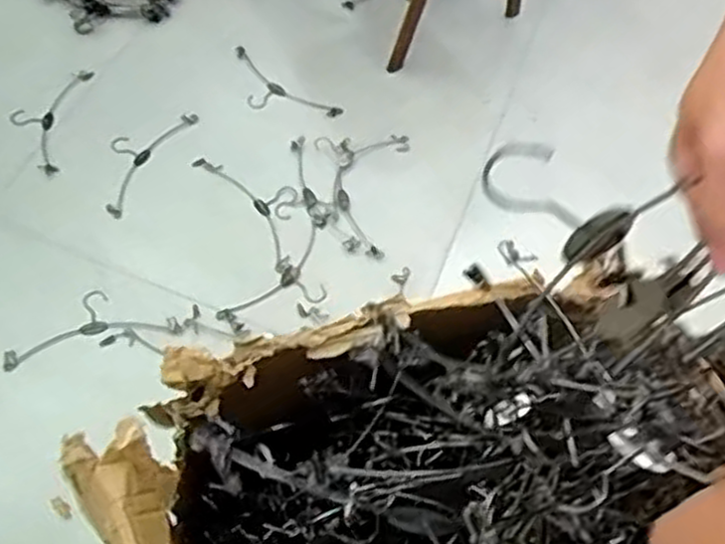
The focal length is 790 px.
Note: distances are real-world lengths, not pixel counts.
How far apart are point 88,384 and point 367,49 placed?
2.873 ft

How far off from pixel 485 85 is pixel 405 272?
53.5 cm

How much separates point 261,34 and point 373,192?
434 millimetres

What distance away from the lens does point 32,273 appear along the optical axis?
1.30 m

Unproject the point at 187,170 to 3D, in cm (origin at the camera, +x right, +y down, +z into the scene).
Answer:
(-31.9, -18.5, 143.9)

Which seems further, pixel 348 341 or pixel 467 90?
pixel 467 90

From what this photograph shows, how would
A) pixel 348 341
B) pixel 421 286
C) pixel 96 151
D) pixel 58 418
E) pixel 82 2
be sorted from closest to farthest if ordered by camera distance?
pixel 348 341
pixel 58 418
pixel 421 286
pixel 96 151
pixel 82 2

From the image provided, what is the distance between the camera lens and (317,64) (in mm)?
1591

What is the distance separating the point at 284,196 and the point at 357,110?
250mm

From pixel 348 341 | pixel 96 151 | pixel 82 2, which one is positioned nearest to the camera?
pixel 348 341

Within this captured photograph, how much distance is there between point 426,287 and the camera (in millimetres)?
1291

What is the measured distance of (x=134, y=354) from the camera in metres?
1.23

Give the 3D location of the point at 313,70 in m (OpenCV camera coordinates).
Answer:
(-0.098, -0.405, 1.583)

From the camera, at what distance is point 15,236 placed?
1335 mm

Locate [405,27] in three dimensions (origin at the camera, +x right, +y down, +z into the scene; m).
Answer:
(0.083, -0.474, 1.531)

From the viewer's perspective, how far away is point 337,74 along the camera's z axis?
1.58 metres

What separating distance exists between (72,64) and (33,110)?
0.12 metres

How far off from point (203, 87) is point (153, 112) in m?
0.11

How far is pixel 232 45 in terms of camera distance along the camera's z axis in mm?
1576

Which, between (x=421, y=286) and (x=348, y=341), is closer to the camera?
(x=348, y=341)

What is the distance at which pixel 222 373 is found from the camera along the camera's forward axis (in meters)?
0.64

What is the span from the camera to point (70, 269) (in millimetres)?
1324

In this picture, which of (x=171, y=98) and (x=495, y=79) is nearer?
(x=171, y=98)
